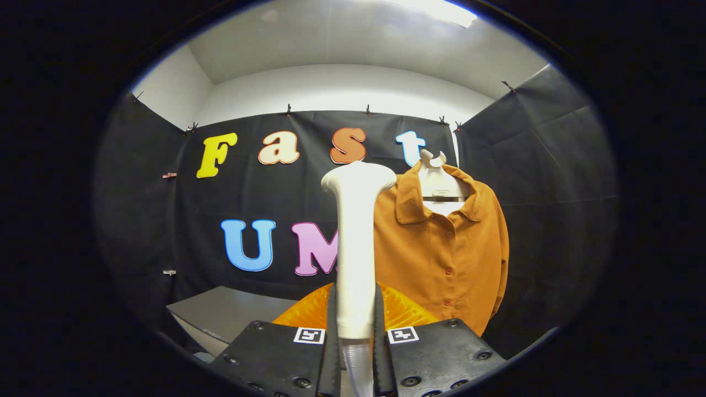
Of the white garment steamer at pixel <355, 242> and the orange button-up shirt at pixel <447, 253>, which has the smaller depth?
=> white garment steamer
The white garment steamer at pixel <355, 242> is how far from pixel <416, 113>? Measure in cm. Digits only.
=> 137.3
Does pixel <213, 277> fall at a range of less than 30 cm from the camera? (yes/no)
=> No
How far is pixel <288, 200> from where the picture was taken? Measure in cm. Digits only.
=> 86.4
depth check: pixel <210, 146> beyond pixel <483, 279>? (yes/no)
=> Yes
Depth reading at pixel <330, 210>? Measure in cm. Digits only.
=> 90.1
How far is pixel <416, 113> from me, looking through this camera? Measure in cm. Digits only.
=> 113.3
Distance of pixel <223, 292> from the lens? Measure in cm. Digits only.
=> 44.5
